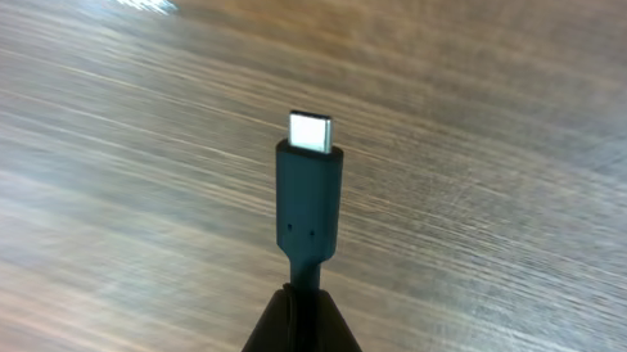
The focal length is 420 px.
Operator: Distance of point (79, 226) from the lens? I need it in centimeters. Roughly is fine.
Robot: 17 cm
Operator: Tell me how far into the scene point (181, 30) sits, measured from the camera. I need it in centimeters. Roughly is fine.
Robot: 14 cm
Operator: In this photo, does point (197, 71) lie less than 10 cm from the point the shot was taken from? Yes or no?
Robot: no
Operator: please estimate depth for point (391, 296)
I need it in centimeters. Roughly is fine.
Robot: 16 cm
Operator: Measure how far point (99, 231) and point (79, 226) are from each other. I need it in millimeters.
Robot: 9 mm
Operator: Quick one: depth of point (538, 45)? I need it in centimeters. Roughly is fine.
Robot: 13 cm
